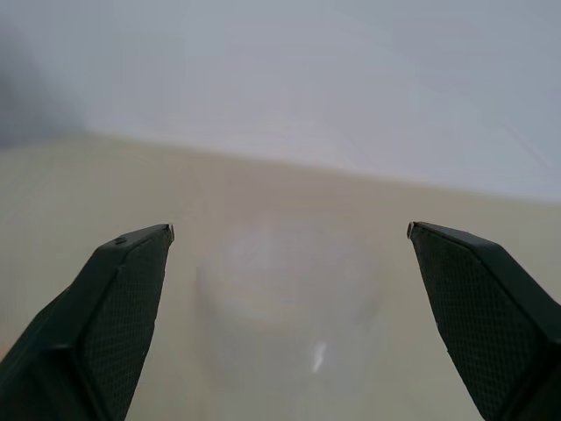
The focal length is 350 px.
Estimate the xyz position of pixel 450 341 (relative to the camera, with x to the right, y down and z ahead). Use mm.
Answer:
(41, 31, 80)

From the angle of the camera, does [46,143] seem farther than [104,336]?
Yes

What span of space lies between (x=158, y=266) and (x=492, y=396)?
80mm

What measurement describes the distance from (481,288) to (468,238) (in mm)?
15

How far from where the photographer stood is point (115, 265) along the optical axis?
0.223 feet

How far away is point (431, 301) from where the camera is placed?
9.0 cm

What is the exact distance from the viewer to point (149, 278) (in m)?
0.084

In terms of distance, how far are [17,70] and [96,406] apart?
41.85 inches

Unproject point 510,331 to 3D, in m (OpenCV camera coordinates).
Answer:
(0.042, 0.022, 0.061)

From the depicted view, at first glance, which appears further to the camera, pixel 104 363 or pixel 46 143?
pixel 46 143

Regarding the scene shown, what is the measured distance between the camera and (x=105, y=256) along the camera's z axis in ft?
0.233

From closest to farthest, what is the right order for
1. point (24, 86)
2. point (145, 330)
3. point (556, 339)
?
point (556, 339) → point (145, 330) → point (24, 86)

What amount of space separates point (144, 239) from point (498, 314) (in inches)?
3.00

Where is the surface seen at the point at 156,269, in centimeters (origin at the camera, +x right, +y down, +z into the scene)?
(-3.0, 1.6, 9.0)

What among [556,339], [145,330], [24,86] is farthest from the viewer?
[24,86]

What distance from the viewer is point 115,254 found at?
7.2cm

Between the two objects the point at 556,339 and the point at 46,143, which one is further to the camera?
the point at 46,143

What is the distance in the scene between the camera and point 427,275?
0.307 feet

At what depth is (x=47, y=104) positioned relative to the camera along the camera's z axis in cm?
85.8

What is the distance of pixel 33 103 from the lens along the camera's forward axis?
0.861 meters

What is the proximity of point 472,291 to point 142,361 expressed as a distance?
0.243 ft

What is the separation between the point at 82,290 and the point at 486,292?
3.01 inches

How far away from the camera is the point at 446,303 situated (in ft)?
0.268
